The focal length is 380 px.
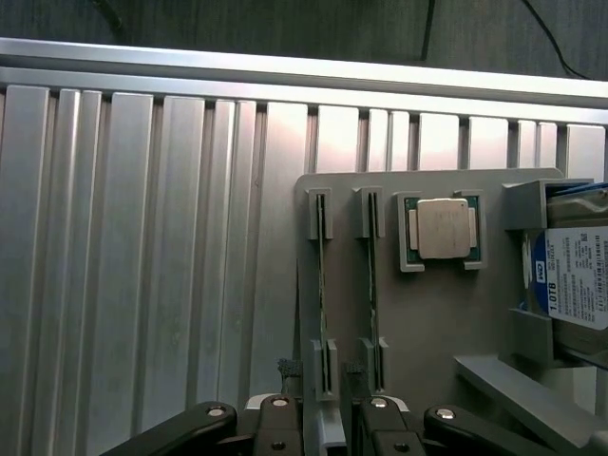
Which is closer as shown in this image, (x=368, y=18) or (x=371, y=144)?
(x=371, y=144)

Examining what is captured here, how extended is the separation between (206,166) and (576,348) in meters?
0.276

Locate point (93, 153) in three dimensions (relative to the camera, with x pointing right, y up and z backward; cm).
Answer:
(-15.8, 5.9, -27.9)

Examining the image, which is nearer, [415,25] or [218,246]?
[218,246]

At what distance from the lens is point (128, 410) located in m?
0.272

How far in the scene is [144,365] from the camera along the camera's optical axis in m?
0.274

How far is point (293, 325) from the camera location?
11.04 inches

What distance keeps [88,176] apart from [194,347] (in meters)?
0.150

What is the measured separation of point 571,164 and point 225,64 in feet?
0.933

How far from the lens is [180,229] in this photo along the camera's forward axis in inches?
11.01

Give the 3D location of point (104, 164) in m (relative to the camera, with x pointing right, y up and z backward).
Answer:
(-0.150, 0.051, -0.280)

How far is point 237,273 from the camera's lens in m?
0.281

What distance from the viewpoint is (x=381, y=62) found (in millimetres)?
1178

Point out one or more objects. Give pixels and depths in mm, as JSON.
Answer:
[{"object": "hard drive", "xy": [576, 275], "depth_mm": 226}, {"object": "square silver processor", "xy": [445, 228], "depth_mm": 268}, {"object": "holder", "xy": [427, 332], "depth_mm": 279}]

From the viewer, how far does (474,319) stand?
28.1cm

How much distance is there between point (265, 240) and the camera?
0.924ft

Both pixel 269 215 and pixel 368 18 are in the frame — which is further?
pixel 368 18

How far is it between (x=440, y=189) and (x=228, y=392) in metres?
0.220
